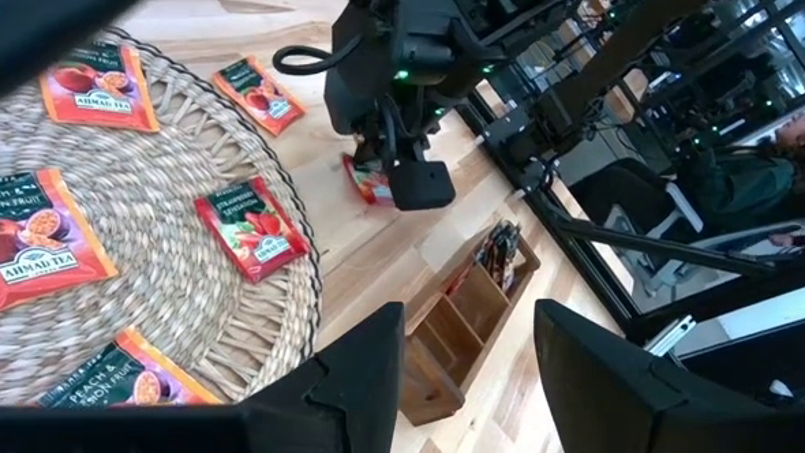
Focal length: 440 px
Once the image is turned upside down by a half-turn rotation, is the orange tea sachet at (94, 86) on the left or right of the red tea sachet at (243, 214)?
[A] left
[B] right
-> B
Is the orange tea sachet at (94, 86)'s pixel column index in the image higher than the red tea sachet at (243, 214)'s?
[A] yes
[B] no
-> B
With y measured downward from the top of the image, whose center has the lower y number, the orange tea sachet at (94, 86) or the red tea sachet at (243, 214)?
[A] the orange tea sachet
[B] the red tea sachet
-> A
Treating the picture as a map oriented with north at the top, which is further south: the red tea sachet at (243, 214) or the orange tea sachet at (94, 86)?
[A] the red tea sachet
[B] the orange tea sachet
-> A
